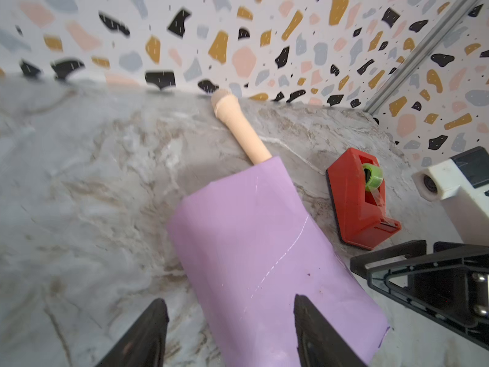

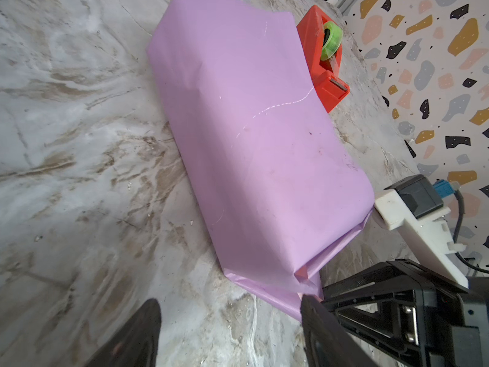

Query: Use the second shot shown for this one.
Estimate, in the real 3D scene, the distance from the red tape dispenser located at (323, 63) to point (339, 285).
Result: 27.9 cm
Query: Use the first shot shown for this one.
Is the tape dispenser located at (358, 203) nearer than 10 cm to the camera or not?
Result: no
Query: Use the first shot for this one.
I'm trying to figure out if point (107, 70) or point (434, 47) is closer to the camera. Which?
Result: point (107, 70)
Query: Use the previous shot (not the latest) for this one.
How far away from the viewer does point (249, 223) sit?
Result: 19.2 cm
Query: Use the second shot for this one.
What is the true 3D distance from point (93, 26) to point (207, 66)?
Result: 15.2 cm
